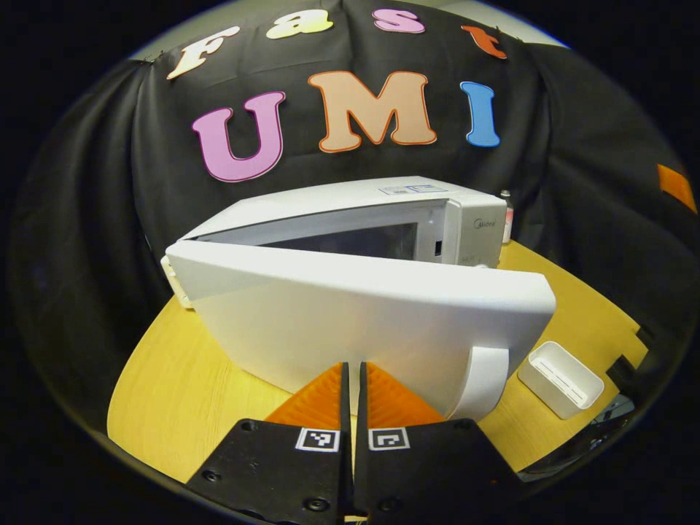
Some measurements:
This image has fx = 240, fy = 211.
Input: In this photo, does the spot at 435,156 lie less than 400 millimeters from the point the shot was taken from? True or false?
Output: false
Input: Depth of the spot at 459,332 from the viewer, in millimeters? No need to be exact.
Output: 101 millimeters
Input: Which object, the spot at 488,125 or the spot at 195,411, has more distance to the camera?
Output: the spot at 488,125
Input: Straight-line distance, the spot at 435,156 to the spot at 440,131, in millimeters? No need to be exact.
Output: 94 millimeters
